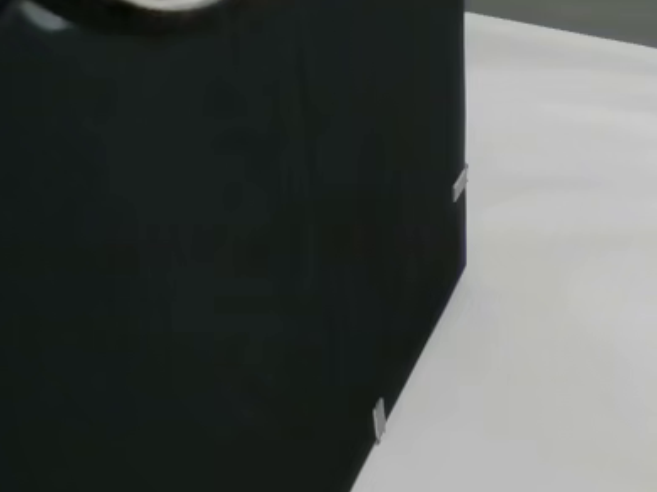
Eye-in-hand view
(1) Find the depth of the black cloth at (88, 408). Give it in metres.
Solution: approximately 0.504m
(2) I'd like the distance from the camera to the point at (622, 226). Give it in metres.
Solution: approximately 1.149m
(3) Tell me the distance from the viewpoint to the point at (231, 105). Give it in metres.
Solution: approximately 0.585m
(4) Would you say the point at (499, 400) lies more than 0.6m from where the camera is? Answer yes or no.
Solution: yes
(5) Using depth, how far is the black cloth at (88, 408) from the point at (231, 105)? Give it in metres.
Solution: approximately 0.190m
(6) What is the distance between the point at (499, 400) and the point at (98, 167), measured point to point? Give it in metres.
Solution: approximately 0.581m
